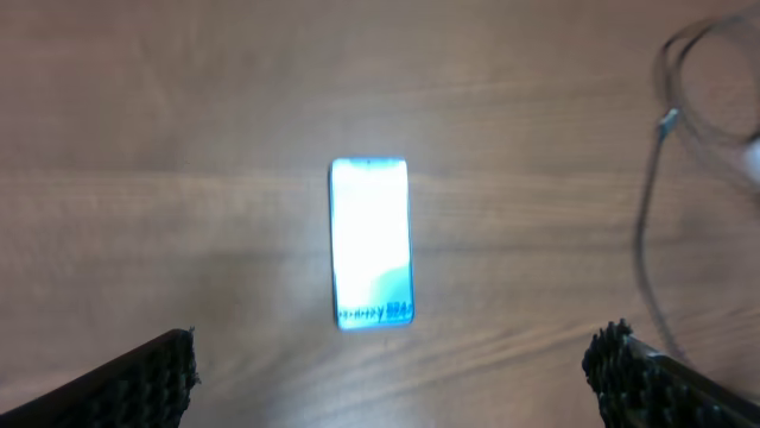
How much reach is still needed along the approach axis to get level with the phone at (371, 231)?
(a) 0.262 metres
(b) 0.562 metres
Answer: a
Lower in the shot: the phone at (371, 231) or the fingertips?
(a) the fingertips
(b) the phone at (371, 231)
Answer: a
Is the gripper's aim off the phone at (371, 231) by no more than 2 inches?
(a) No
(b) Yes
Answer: a
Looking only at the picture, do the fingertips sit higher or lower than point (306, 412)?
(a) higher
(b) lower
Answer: a
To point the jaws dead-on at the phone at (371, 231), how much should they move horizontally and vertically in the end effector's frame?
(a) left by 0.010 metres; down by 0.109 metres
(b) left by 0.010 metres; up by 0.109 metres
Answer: a
